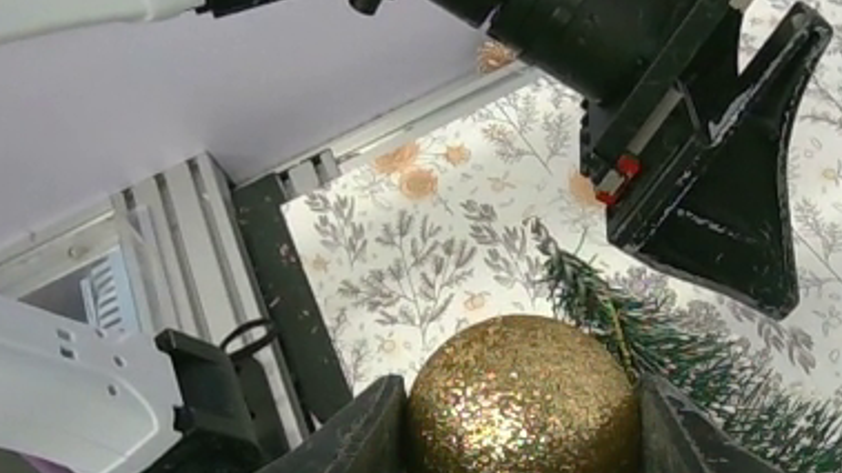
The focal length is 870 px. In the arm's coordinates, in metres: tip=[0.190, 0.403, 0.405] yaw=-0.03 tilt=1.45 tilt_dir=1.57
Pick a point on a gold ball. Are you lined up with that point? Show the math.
Gold ball: pixel (525, 414)
Where the gripper would land if it went straight down: (516, 402)
Offset right in the image ≈ 0.004 m
Offset up in the image ≈ -0.009 m
Image right, in the arm's axes = (cos(yaw), sin(yaw)) = (cos(-0.03), sin(-0.03)) = (1.000, -0.030)
Image up, in the arm's axes = (-sin(yaw), cos(yaw)) = (0.030, 1.000)
Move = offset right * image right + offset up * image up = 0.004 * (1.000, -0.030) + (-0.009) * (0.030, 1.000) = (0.004, -0.009) m
New position = tip + move = (0.190, 0.403) + (0.004, -0.009) = (0.194, 0.394) m
Distance to move = sqrt(0.004^2 + (-0.009)^2) = 0.010 m
Lined up (within 0.02 m)? 0.010 < 0.02, so yes
